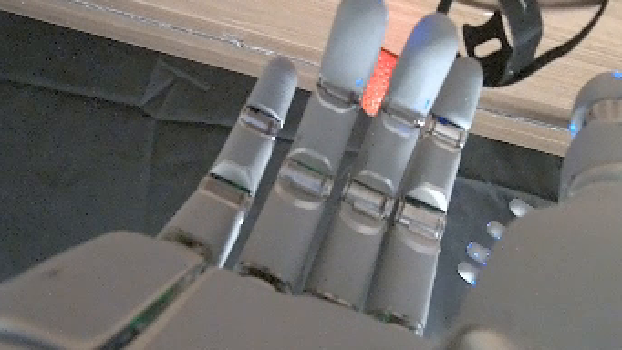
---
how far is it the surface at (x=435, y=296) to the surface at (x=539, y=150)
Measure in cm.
Roughly 31.2 cm.
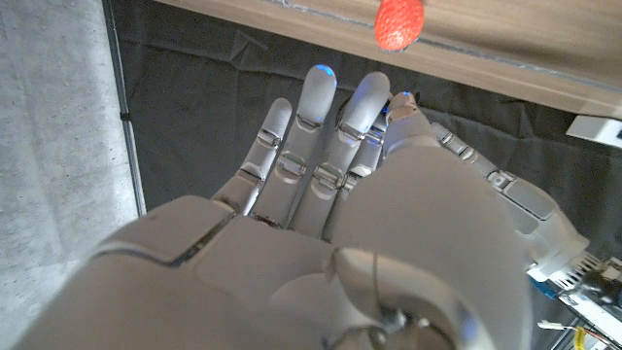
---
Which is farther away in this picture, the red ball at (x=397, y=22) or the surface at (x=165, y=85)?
The surface at (x=165, y=85).
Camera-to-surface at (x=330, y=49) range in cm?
Roughly 58.7 cm.
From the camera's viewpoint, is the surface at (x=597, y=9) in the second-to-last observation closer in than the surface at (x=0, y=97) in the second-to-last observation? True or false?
True.
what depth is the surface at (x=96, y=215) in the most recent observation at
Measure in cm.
Roughly 77.7 cm.
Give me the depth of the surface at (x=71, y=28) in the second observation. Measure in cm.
Roughly 58.7 cm.
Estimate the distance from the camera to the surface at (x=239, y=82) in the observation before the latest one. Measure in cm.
Roughly 73.9 cm.
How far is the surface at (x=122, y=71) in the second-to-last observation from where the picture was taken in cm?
Roughly 75.5 cm.
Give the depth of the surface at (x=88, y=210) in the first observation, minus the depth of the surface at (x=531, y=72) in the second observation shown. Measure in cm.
46.8 cm.
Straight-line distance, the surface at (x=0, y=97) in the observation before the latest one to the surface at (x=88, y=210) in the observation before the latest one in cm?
Roughly 22.5 cm.
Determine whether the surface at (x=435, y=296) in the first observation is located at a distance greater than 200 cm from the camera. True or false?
False.
